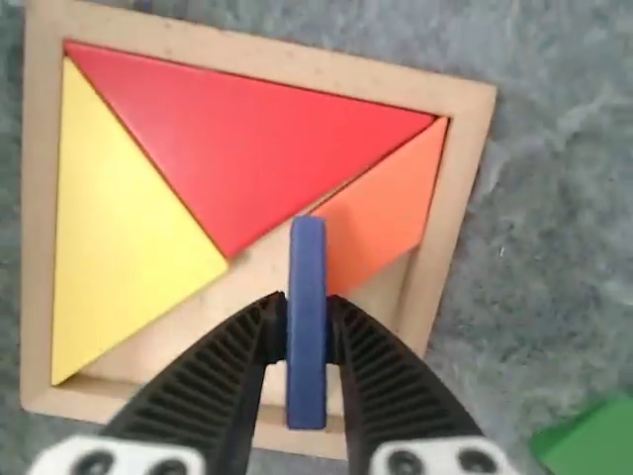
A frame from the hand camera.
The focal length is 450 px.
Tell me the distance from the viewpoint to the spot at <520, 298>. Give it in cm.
14.9cm

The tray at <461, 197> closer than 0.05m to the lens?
no

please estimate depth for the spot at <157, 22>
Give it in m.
0.122m

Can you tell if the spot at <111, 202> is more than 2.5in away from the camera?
yes

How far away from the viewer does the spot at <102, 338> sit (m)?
0.146m

